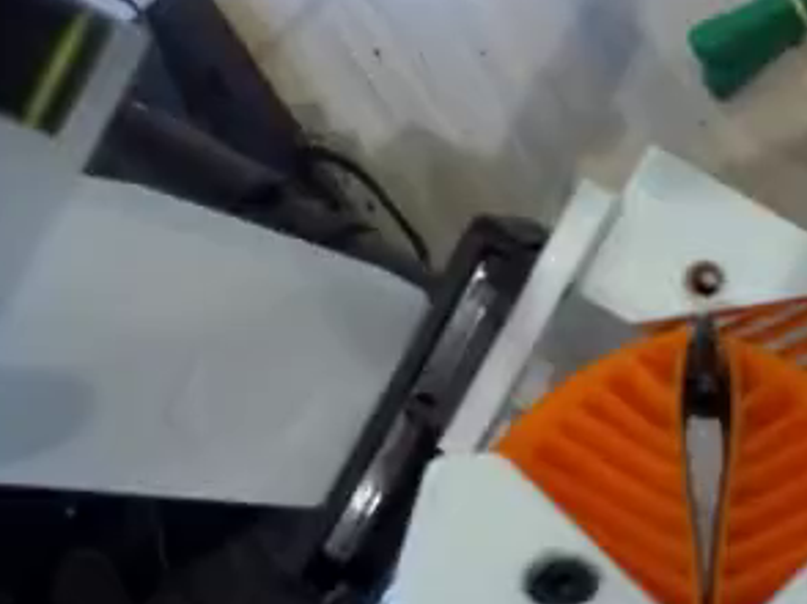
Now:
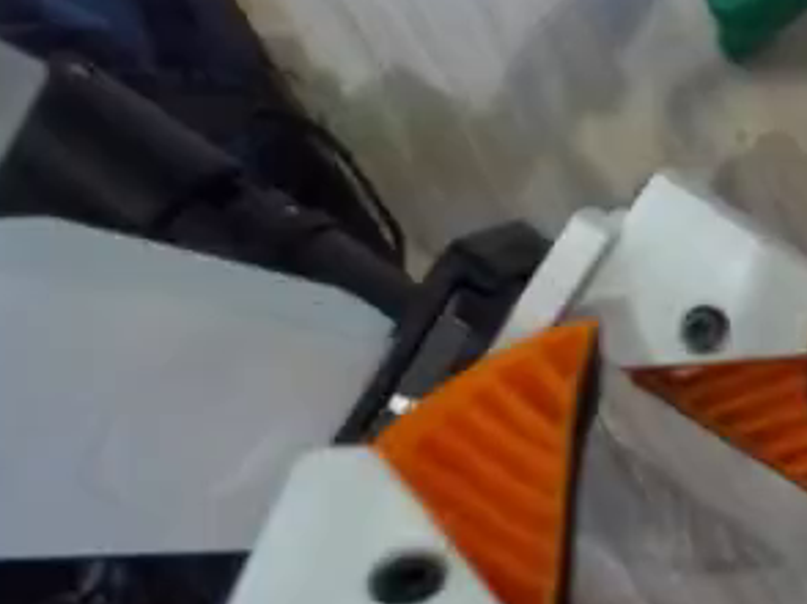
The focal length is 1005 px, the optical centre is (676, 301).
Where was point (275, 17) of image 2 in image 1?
[300, 87]
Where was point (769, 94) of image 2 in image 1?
[753, 128]
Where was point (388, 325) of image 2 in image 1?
[422, 298]
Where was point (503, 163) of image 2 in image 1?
[511, 206]
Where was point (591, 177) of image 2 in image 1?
hidden
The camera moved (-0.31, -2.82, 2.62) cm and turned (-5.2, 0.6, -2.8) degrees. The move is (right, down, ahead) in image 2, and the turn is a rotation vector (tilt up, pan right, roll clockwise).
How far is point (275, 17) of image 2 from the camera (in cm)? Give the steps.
In image 1: (300, 87)
Lens distortion: small
Without the rotation = (300, 87) rotated by (5.2, -0.6, 2.8) degrees = (292, -31)
Shift in y = -31 − 17 = -48 px
Pixels from centre = -31 − 301 = -332 px
Depth = (focal length × move down − pixels from centre × move ahead) / shift = (1005 × (-2.82) − (-332) × 2.62) / (-48) = (-2834.1 − (-869.84)) / (-48) = -1964.26 / (-48) = 40.9 cm
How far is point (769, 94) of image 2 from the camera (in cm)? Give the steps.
In image 1: (753, 128)
Lens distortion: small
Without the rotation = (753, 128) rotated by (5.2, -0.6, 2.8) degrees = (755, 36)
Shift in y = 36 − 94 = -58 px
Pixels from centre = 36 − 301 = -265 px
Depth = (focal length × move down − pixels from centre × move ahead) / shift = (1005 × (-2.82) − (-265) × 2.62) / (-58) = (-2834.1 − (-694.3)) / (-58) = -2139.8 / (-58) = 36.9 cm
